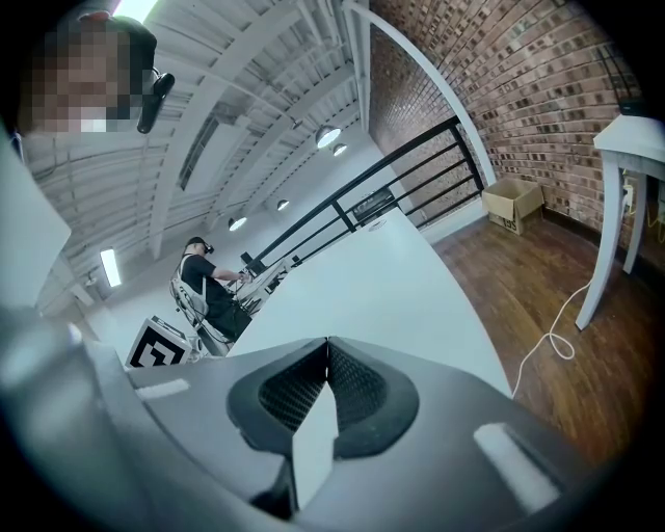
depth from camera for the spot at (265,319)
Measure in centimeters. 46.5 cm
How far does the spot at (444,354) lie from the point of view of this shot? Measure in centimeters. 10.5 cm
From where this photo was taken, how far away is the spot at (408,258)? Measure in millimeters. 254 mm
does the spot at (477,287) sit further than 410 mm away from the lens yes
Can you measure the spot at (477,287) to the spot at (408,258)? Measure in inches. 36.8 in
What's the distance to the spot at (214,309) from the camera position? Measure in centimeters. 102.5 cm
